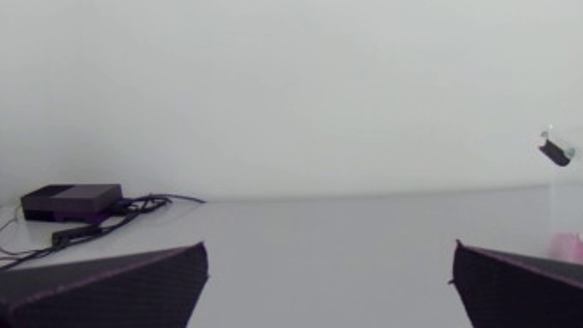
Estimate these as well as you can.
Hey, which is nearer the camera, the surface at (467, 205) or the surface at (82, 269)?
The surface at (82, 269).
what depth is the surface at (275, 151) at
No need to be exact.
81 centimetres.
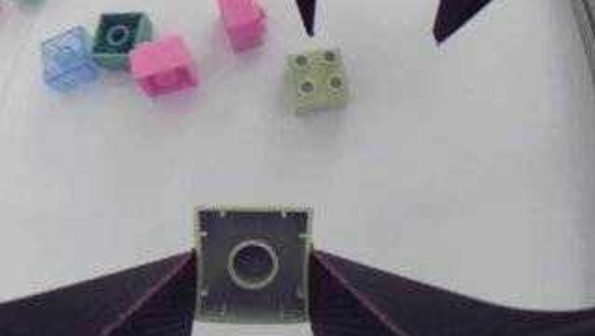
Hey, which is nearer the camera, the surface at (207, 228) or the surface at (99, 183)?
The surface at (207, 228).
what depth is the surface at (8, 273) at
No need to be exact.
22 centimetres.
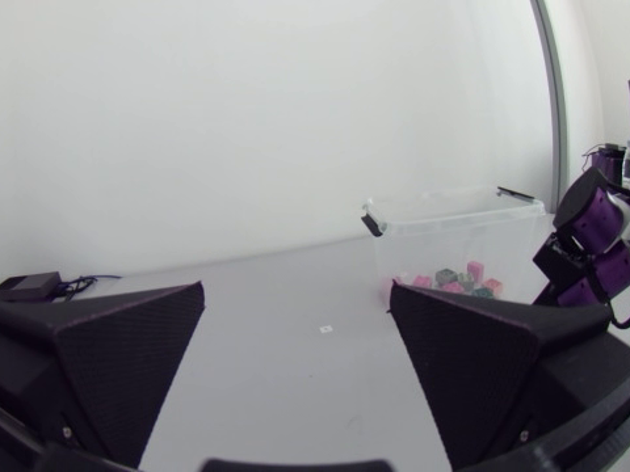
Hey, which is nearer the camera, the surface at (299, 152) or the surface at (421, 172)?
The surface at (299, 152).
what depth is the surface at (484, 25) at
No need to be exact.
79 centimetres.
